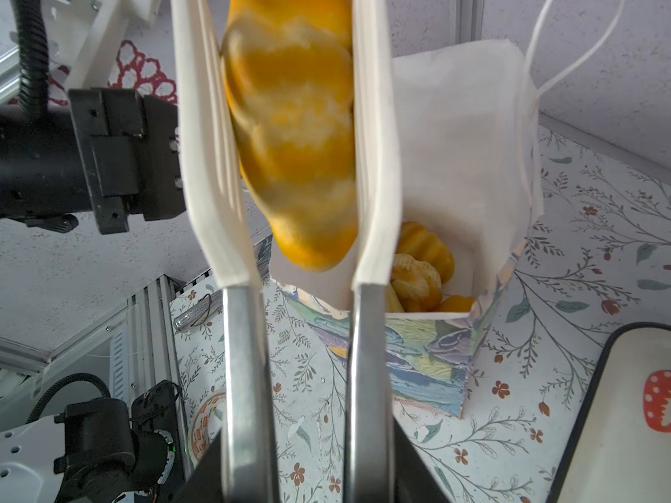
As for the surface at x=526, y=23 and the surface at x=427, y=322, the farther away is the surface at x=526, y=23.
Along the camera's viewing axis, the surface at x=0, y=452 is 24.8 cm out.
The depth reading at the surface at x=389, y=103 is 7.5 cm.
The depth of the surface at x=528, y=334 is 37.1 cm.
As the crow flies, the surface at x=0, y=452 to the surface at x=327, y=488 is 31.5 cm.
